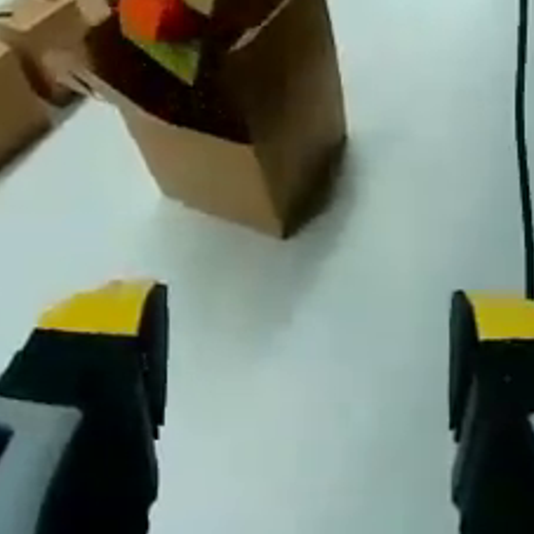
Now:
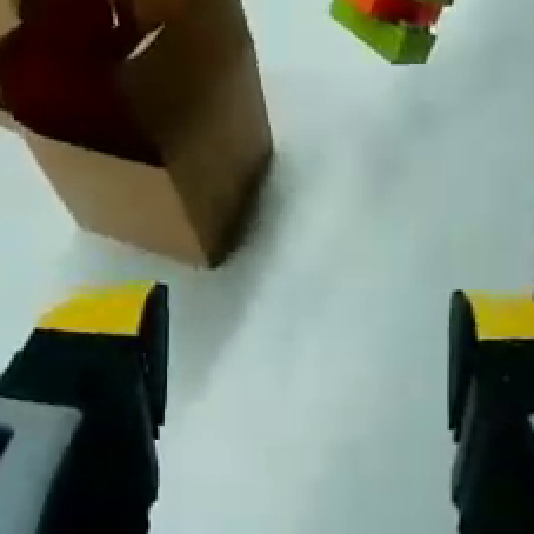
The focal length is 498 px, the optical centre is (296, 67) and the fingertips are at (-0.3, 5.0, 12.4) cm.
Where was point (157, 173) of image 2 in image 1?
[244, 150]
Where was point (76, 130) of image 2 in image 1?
[173, 110]
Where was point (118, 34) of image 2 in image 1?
[206, 24]
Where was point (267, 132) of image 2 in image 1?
[342, 117]
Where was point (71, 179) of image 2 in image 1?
[164, 156]
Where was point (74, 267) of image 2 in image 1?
[153, 240]
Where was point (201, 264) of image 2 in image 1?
[277, 236]
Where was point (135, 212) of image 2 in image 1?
[221, 187]
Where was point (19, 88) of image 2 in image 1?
[117, 72]
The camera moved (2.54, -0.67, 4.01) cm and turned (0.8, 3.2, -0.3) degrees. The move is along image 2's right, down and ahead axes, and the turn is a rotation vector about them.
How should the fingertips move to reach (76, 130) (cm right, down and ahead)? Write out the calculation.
In image 1: (173, 110)
Lens distortion: too large to triangulate
Depth by eye: about 22.3 cm
Right of the camera: about -10.6 cm
Down from the camera: about 3.0 cm
Offset = (right, down, depth) - fingertips = (-10.6, 3.0, 22.3) - (-0.3, 5.0, 12.4) = (-10.3, -2.0, 9.9) cm
Between the fingers? no
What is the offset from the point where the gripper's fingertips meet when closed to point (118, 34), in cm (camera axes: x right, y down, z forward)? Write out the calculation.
In image 1: (206, 24)
Lens distortion: too large to triangulate
Depth by eye: about 27.1 cm
Right of the camera: about -10.1 cm
Down from the camera: about -1.9 cm
Offset = (right, down, depth) - fingertips = (-10.1, -1.9, 27.1) - (-0.3, 5.0, 12.4) = (-9.8, -6.9, 14.7) cm
Between the fingers? no
